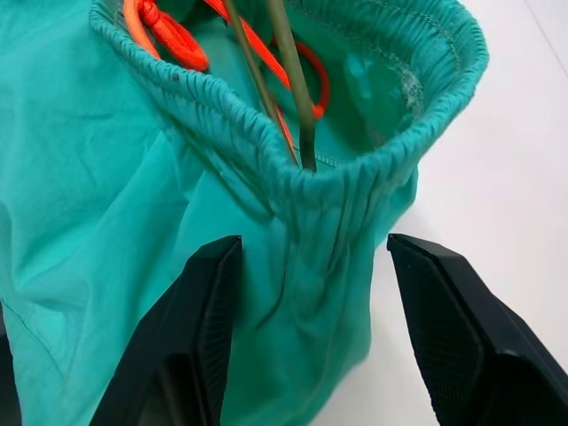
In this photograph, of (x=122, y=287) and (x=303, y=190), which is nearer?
(x=303, y=190)

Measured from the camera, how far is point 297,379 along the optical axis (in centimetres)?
10.2

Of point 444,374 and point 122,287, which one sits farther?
point 122,287

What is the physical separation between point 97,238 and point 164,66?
0.191ft

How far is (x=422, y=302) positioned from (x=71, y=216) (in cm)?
10.7

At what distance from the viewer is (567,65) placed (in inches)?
11.16

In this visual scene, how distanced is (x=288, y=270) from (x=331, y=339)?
2.5 cm

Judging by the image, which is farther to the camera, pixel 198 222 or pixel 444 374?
pixel 198 222

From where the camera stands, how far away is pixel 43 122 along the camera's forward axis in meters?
0.113

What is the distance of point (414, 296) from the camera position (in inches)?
3.36

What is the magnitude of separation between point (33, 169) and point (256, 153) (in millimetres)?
82

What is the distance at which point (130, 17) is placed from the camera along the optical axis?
104 mm

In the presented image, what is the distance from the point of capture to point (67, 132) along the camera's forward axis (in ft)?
0.378

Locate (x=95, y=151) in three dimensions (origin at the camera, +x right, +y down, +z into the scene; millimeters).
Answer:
(-62, -21, 117)

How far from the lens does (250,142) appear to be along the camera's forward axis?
0.240 ft

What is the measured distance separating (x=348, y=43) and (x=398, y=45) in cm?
1.9

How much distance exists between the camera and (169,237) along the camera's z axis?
0.372 feet

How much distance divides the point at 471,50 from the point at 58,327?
0.451ft

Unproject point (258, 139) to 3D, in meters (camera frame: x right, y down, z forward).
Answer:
(-0.004, -0.014, 0.069)

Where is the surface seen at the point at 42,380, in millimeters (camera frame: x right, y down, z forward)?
(-72, 50, 104)

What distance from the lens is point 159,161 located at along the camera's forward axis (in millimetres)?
116
